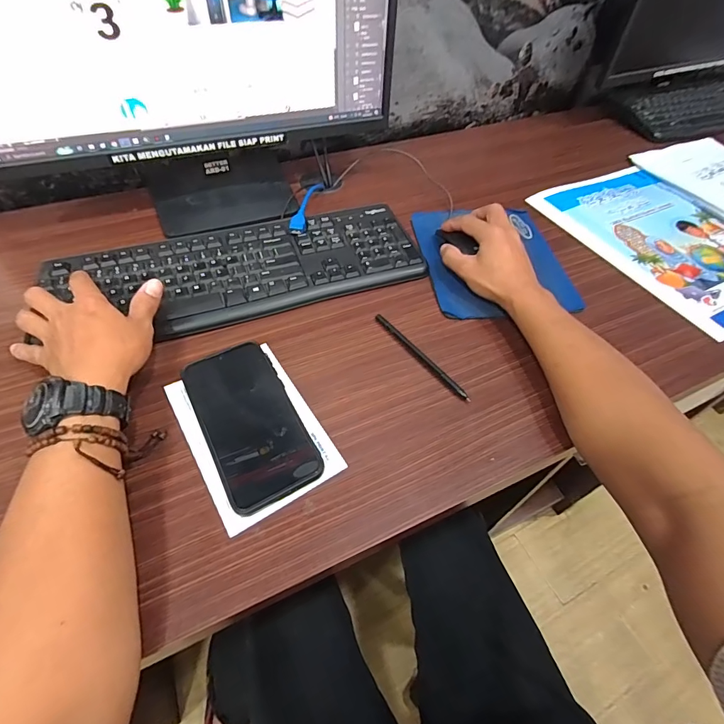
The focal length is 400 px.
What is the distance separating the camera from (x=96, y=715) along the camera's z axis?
8.55 inches

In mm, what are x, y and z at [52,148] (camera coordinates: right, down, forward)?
(-359, -248, 464)

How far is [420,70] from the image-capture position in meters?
0.687

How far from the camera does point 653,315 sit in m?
0.482

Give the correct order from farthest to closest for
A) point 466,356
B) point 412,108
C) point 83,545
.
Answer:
point 412,108 > point 466,356 > point 83,545

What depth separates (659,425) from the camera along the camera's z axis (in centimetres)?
30.6

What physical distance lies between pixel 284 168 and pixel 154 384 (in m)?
0.430

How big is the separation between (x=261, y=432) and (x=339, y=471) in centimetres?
7.6

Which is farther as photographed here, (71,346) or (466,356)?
(466,356)

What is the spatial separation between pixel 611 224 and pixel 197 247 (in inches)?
22.61

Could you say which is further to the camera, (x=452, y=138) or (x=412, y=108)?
(x=452, y=138)

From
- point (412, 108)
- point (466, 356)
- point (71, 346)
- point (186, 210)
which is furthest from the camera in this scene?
point (412, 108)

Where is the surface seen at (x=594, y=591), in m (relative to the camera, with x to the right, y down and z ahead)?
(0.586, 0.576, 1.009)

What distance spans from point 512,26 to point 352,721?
1.052 m

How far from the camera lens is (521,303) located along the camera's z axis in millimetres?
420

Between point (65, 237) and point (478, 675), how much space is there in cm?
73.8

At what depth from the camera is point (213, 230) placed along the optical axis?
51.5 cm

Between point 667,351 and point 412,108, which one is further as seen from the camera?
point 412,108

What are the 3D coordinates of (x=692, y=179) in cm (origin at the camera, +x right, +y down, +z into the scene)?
(58.7, -32.4, 71.1)

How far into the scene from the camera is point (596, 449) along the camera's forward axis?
1.112ft

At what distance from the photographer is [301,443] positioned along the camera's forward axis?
0.345 meters

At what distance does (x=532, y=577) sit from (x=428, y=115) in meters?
1.083

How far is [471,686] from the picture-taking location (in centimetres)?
45.0
